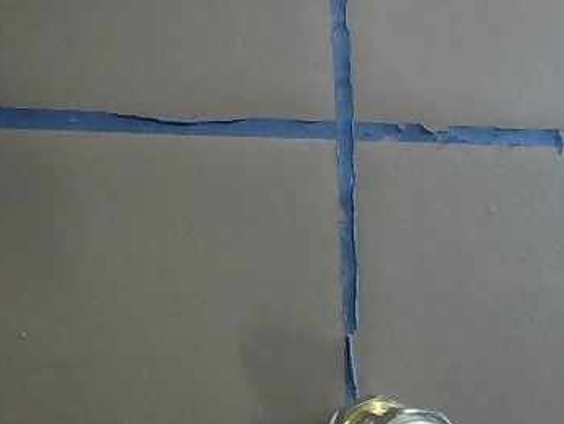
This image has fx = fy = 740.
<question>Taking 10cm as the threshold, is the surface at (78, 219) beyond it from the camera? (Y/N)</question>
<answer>Y</answer>
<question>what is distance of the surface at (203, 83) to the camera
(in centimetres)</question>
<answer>approx. 37.2cm</answer>
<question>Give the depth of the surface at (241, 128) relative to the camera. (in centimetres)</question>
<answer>approx. 37.3cm</answer>
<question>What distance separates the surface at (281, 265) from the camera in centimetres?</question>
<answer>approx. 36.7cm</answer>
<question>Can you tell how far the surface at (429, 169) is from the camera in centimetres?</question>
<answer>approx. 39.2cm</answer>
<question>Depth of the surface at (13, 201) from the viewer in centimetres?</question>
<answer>approx. 34.4cm</answer>
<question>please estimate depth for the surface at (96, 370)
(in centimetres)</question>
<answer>approx. 34.1cm</answer>
